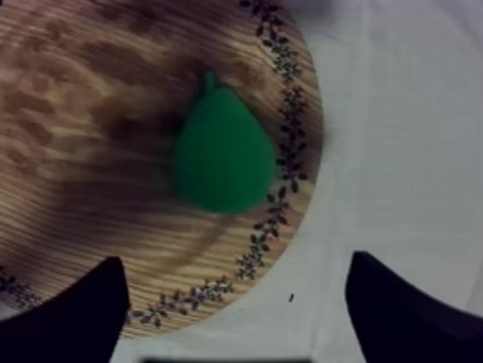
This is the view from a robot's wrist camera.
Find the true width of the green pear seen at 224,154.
6.0 centimeters
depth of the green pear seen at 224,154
20.8 centimeters
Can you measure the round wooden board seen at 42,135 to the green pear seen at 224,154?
12.9 centimeters
